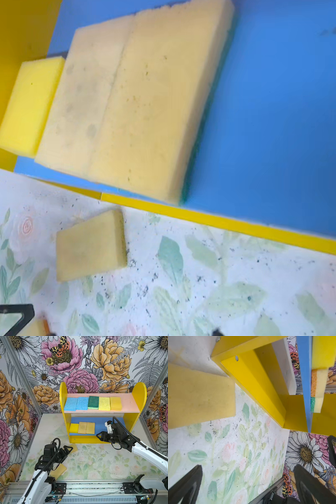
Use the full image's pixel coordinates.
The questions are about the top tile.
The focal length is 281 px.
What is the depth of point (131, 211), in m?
0.377
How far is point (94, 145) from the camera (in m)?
0.196
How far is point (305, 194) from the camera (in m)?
0.130
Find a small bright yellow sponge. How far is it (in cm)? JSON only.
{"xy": [30, 107], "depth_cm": 25.4}
